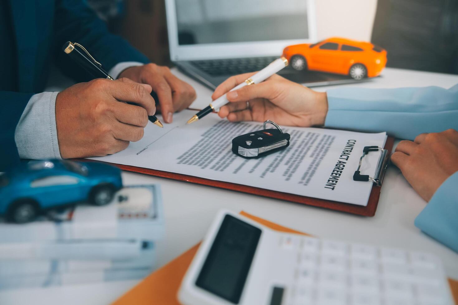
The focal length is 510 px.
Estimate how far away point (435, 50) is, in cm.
111.5
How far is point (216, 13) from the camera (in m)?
0.916
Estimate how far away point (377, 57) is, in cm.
82.4
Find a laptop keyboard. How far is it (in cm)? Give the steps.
Position in the image: (233, 65)
Edges: (192, 64), (277, 57)
Span in the image = sqrt((277 - 192)**2 + (64 - 57)**2) = 85 px
True span ~ 14.9 cm
Distance from the camera = focal length * true span / span in the image = 510 * 14.9 / 85 = 89.4 cm
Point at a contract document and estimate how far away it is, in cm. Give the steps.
Position in the image: (271, 172)
Edges: (90, 158), (374, 169)
Span in the image = sqrt((374 - 90)**2 + (169 - 158)**2) = 284 px
True span ~ 31.0 cm
Distance from the camera = focal length * true span / span in the image = 510 * 31.0 / 284 = 55.7 cm
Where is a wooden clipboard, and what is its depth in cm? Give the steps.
Position in the image: (273, 194)
Edges: (80, 159), (378, 198)
Span in the image = sqrt((378 - 80)**2 + (198 - 159)**2) = 301 px
True span ~ 28.8 cm
Distance from the camera = focal length * true span / span in the image = 510 * 28.8 / 301 = 48.8 cm
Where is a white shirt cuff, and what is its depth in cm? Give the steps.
Position in the image: (38, 128)
Edges: (35, 158), (42, 92)
Span in the image = sqrt((42 - 35)**2 + (158 - 92)**2) = 66 px
True span ~ 7.3 cm
Distance from the camera = focal length * true span / span in the image = 510 * 7.3 / 66 = 56.4 cm
